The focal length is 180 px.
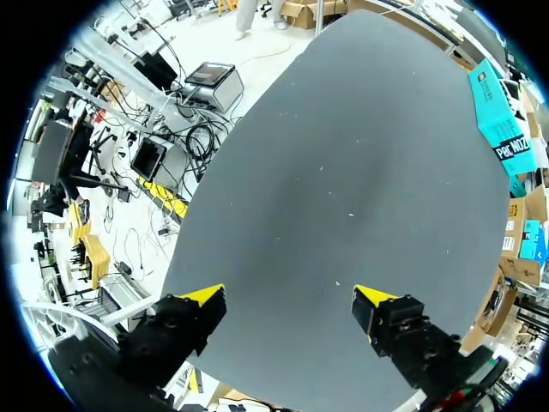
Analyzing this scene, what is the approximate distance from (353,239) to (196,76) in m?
1.129

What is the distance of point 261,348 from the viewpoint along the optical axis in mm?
243

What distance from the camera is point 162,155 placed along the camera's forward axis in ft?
2.293

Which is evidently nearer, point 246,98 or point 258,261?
point 258,261

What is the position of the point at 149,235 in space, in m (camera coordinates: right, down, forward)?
(-1.035, 0.123, 1.075)

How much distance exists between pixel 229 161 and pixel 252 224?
100 millimetres

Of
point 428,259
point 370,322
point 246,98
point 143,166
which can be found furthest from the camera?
point 246,98

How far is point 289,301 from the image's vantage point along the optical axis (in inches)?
9.49

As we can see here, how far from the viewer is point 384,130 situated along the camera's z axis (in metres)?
0.236

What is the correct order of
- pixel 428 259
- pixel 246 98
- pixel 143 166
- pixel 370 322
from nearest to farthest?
1. pixel 370 322
2. pixel 428 259
3. pixel 143 166
4. pixel 246 98

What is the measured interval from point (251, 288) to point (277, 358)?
0.462 feet

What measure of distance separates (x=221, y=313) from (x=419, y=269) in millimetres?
289

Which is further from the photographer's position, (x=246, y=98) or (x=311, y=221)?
(x=246, y=98)

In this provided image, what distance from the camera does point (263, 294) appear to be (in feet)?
0.799

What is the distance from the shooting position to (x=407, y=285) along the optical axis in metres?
0.229

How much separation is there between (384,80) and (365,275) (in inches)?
14.29

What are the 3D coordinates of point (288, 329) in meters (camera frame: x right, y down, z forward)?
(0.003, 0.168, 0.241)

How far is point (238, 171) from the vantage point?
24.9 cm

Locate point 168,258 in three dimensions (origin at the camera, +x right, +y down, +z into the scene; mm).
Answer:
(-837, 280, 1062)

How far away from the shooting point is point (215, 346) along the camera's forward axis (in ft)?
0.814

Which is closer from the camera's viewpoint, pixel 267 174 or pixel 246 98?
pixel 267 174

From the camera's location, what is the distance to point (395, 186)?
23.4cm

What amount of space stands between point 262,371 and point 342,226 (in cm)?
29.5
